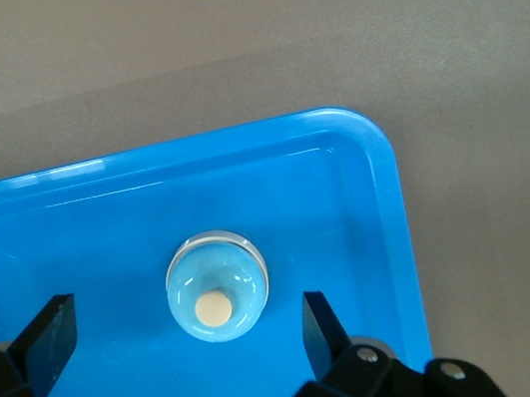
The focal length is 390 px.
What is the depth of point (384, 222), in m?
0.213
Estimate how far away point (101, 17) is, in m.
0.247
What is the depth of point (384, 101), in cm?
23.7
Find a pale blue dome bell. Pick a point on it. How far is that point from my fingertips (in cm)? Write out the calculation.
Where the fingertips would meet: pixel (188, 299), depth ≈ 16.4 cm
Pale blue dome bell: pixel (217, 282), depth ≈ 21.8 cm
Forward = object depth - fingertip depth = 21.8 - 16.4 = 5.4 cm
Right of the fingertips ≈ 1.3 cm
Down from the fingertips ≈ 1.0 cm
Distance = sqrt(forward^2 + right^2 + down^2) = sqrt(5.4^2 + 1.3^2 + 1.0^2) = 5.6 cm
